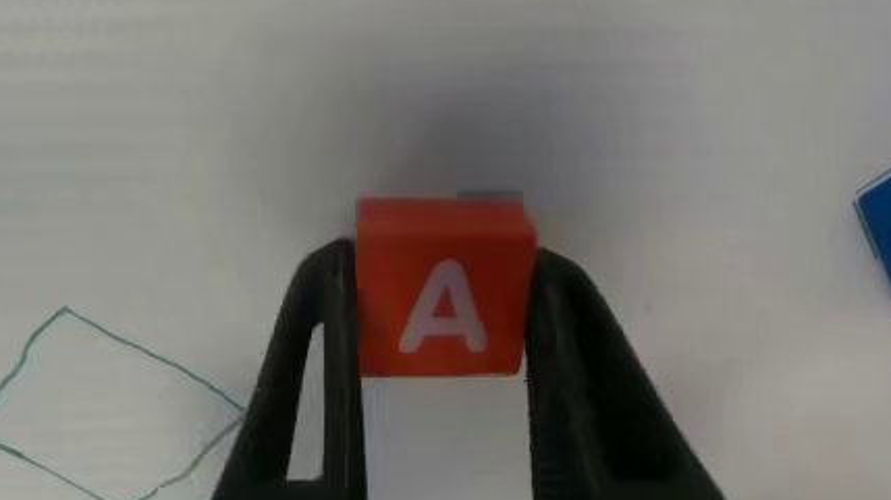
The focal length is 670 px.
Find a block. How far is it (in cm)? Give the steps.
Location: (447, 252)
Endpoints: (447, 200), (447, 374)
Size in the image = 374 - 200 = 174 px
True size: about 3.0 cm
Depth = focal length * true size / size in the image = 670 * 3.0 / 174 = 11.6 cm
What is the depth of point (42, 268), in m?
0.123
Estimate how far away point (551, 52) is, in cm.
11.1
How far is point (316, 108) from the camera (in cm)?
11.3
